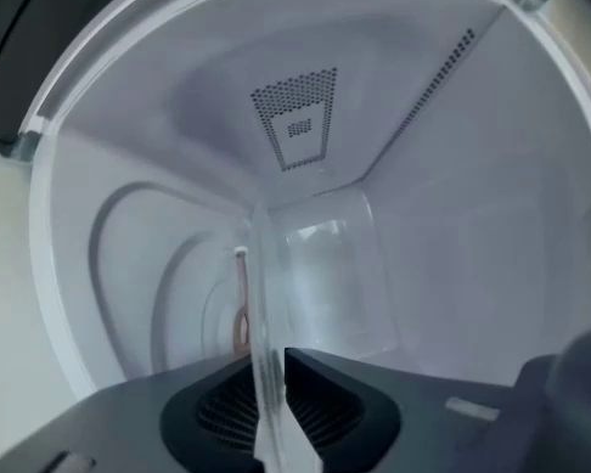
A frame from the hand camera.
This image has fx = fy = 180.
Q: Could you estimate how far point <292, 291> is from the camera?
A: 29.4 centimeters
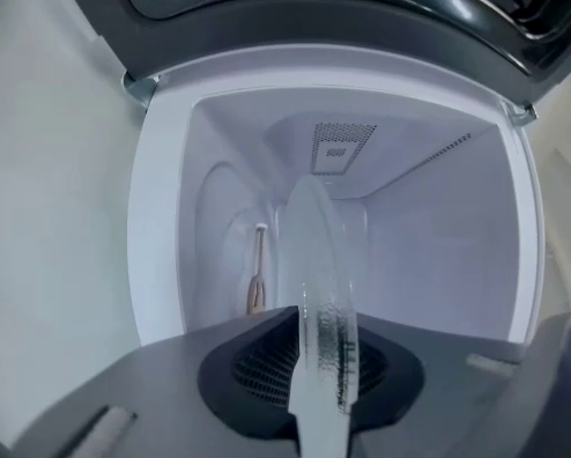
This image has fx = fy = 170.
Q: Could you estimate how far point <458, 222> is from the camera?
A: 10.5 centimeters
